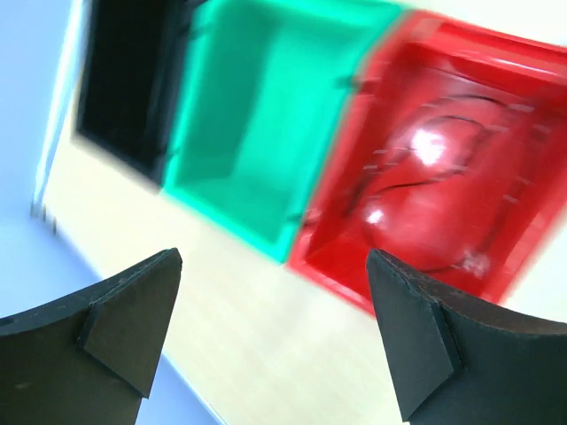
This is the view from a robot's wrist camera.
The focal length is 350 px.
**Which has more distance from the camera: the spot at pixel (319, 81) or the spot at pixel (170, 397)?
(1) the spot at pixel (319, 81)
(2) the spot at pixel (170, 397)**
2

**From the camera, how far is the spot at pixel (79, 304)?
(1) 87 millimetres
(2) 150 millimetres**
1

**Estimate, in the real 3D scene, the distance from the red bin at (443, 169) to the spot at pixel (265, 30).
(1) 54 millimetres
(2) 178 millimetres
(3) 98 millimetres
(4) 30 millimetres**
2

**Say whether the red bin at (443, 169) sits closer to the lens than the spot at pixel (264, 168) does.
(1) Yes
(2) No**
1

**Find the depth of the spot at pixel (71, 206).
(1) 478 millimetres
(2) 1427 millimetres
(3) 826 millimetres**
1

